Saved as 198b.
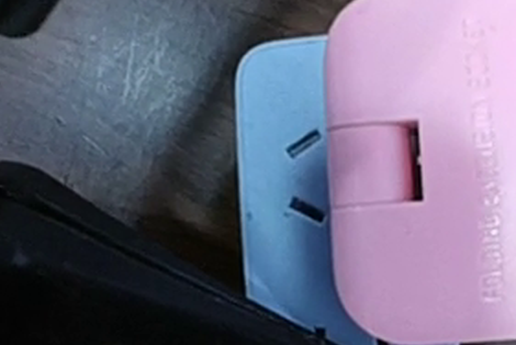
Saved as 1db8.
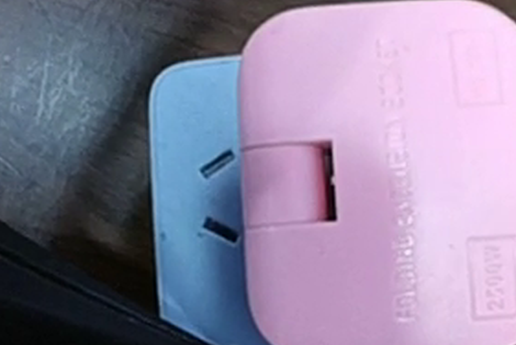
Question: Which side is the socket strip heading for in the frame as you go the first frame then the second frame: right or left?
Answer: Left

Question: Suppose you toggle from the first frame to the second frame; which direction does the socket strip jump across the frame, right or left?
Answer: Left

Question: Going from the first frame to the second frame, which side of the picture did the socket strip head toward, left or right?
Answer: Left

